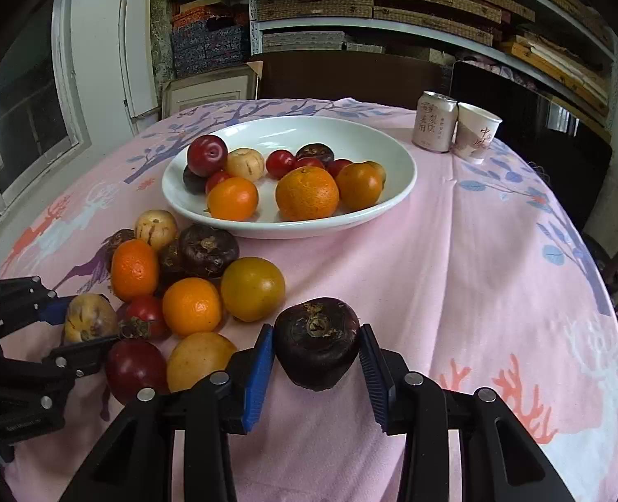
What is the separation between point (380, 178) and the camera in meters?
0.192

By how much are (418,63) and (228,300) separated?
3.809 feet

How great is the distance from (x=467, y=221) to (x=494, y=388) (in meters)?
0.157

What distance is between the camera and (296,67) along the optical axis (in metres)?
0.948

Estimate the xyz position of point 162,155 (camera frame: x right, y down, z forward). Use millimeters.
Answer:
(-247, -164, 353)

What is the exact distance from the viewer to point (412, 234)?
0.650 ft

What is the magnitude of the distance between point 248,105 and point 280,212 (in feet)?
1.484

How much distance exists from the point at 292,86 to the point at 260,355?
1.231 m

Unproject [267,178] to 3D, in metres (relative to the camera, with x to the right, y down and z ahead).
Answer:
(-0.043, -0.075, 0.250)

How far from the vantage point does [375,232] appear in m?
0.199

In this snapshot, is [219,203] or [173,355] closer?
[173,355]

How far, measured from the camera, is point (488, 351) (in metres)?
0.119

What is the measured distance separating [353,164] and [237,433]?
0.191m

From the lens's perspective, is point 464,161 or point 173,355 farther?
point 464,161

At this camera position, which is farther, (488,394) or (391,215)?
(391,215)

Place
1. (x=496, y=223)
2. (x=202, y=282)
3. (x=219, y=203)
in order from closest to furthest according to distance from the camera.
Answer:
(x=202, y=282)
(x=219, y=203)
(x=496, y=223)

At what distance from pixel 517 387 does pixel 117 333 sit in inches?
9.78

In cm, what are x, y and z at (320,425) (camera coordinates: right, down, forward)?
(0.5, 8.3, 10.1)

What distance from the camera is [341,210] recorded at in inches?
7.90

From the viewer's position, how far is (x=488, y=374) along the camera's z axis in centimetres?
10.9

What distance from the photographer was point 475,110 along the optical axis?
290 mm

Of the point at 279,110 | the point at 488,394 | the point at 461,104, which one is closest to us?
the point at 488,394

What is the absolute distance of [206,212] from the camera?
0.664 feet
